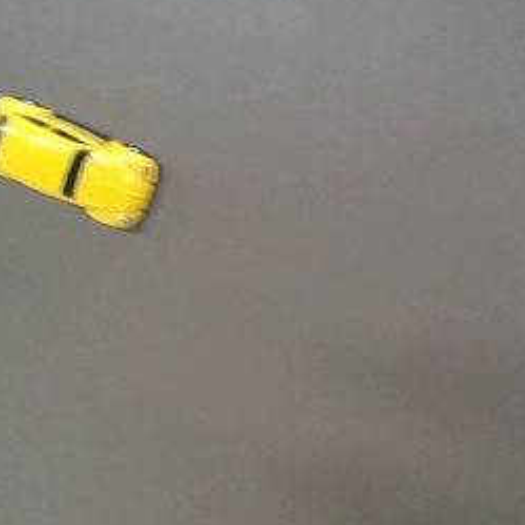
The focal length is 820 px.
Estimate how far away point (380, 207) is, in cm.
48.4
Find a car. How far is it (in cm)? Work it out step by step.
Pixel: (30, 146)
Edges: (46, 193), (79, 122)
Span in the image = √((79 - 46)² + (193 - 122)²) = 78 px
Actual span ≈ 4.6 cm
Depth = focal length · actual span / span in the image = 820 · 4.6 / 78 = 48.4 cm
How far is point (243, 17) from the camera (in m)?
0.468
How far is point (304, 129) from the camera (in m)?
0.478
